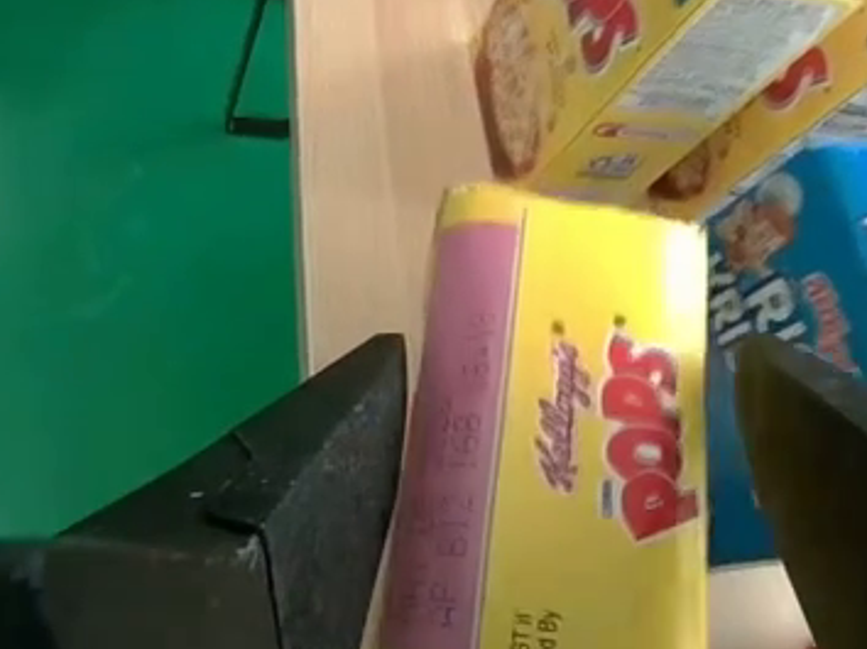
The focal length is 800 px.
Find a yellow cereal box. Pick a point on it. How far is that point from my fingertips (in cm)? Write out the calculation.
Where the fingertips would meet: pixel (589, 376), depth ≈ 10.9 cm
Yellow cereal box: pixel (544, 591), depth ≈ 8.9 cm
Forward = object depth − fingertip depth = 8.9 − 10.9 = -2.0 cm
Right of the fingertips ≈ -0.7 cm
Down from the fingertips ≈ 2.1 cm
Total distance = √(forward² + right² + down²) = √((-2.0)² + (-0.7)² + 2.1²) = 3.0 cm
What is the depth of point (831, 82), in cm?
22.5
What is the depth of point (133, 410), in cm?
32.4
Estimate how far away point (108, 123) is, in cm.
37.0
